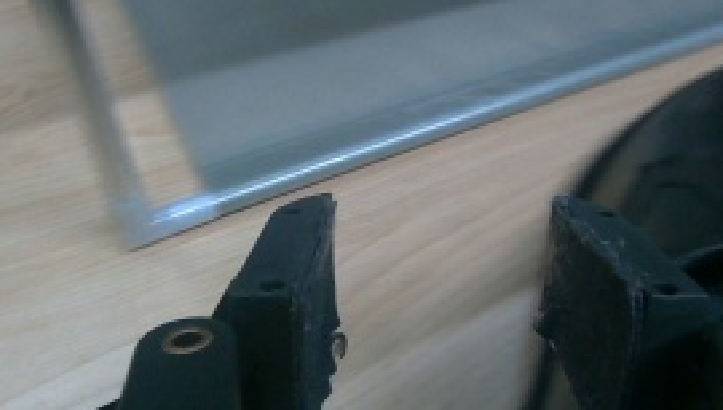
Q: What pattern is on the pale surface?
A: Woodgrain
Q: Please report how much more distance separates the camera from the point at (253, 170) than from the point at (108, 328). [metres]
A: About 0.045 m further away.
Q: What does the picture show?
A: Two black gripper fingers are over a light wooden surface, with a grey metal-framed object behind them and a dark rounded object at the right.
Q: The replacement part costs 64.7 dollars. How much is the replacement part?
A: 64.7 dollars
